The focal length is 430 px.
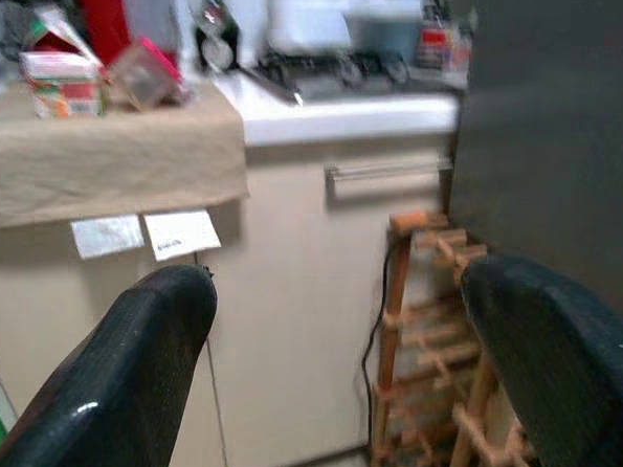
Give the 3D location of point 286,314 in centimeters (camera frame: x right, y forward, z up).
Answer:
(-4.0, 67.4, -12.8)

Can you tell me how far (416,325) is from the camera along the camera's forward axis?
72.9cm

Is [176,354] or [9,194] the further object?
[9,194]

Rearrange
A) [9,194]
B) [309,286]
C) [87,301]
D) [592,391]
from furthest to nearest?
[309,286] → [87,301] → [9,194] → [592,391]

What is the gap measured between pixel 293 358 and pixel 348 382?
147 mm

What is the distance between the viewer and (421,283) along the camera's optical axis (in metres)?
0.723

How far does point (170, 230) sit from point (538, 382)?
0.477 metres

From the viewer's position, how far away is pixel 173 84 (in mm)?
512

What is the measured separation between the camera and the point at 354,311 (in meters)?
0.721

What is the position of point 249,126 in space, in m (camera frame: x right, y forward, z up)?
(-0.075, 0.511, 0.130)

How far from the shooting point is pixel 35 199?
1.475 feet

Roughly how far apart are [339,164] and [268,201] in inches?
4.30

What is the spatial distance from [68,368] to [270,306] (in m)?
0.603

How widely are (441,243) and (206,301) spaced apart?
52.1 cm

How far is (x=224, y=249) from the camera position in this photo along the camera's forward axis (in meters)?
0.585

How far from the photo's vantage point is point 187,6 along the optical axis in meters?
0.902

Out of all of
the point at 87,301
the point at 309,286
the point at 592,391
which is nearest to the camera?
the point at 592,391

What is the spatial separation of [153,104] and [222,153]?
0.110 metres

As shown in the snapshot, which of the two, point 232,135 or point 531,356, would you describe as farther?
point 232,135

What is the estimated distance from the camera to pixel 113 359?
0.201ft

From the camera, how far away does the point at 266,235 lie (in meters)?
0.596

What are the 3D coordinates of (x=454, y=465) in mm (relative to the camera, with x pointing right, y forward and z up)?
(194, 578, -314)

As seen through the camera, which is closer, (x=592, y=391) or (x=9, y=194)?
(x=592, y=391)
